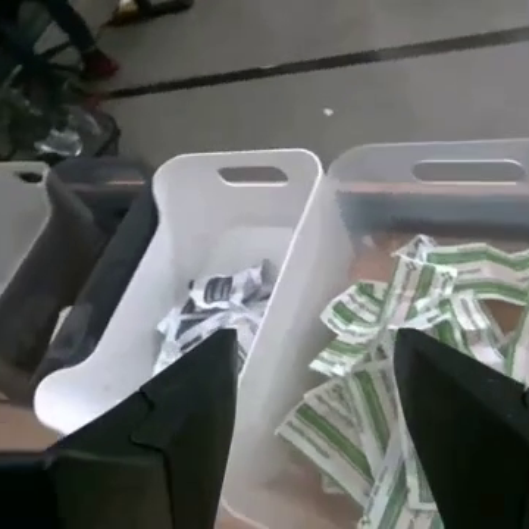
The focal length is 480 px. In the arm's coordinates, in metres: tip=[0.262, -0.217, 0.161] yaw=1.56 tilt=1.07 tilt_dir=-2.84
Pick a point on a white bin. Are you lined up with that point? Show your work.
White bin: at (225, 294)
Spot straight below the gripper: (470, 483)
Gap right in the picture ≈ -0.129 m
Gap up in the picture ≈ 0.128 m
Picture right, in the arm's axes = (cos(yaw), sin(yaw)) = (cos(1.56), sin(1.56)) = (0.011, 1.000)
Picture up, in the arm's axes = (-sin(yaw), cos(yaw)) = (-1.000, 0.011)
Move = gap right · picture right + gap up · picture up = -0.129 · (0.011, 1.000) + 0.128 · (-1.000, 0.011) = (-0.129, -0.128) m
Goal = tip + move = (0.262, -0.217) + (-0.129, -0.128) = (0.133, -0.345) m
Distance to move = √((-0.129)² + (-0.128)²) = 0.182 m
Lined up (within 0.02 m)? 0.182 ≥ 0.02, so no
